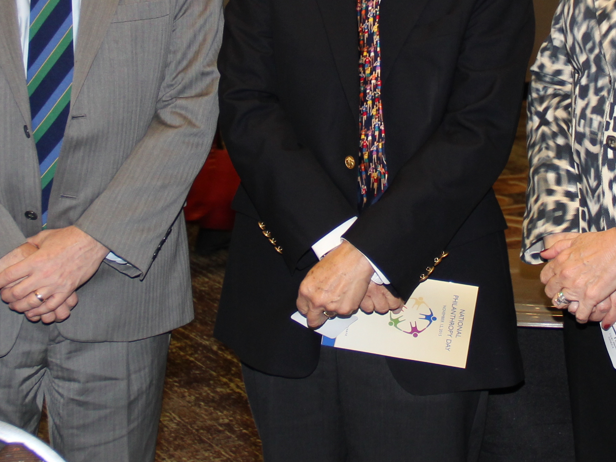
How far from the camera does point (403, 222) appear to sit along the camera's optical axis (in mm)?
2068

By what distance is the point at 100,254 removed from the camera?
2218mm

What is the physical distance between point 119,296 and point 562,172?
0.79m

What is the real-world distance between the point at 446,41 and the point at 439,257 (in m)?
0.36

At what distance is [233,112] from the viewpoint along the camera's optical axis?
7.39ft

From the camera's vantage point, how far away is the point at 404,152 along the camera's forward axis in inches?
85.4

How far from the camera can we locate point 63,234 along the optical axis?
7.27ft

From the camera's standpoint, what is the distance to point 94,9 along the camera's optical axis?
2216 millimetres

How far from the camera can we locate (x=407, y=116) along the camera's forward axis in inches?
84.9

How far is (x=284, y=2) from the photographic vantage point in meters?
2.21

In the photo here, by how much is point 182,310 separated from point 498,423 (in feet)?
2.11

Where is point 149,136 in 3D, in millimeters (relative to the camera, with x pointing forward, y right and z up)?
(2275, -276, 167)

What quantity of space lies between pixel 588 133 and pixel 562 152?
0.09 meters

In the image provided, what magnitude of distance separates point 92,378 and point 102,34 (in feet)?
1.95

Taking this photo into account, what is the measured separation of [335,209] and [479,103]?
30 centimetres

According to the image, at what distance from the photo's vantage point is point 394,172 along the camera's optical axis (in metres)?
2.18

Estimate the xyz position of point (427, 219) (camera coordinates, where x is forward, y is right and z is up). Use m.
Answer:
(2.08, 0.19, 0.02)

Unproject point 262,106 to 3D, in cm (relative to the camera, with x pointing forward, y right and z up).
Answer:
(224, -8, 22)
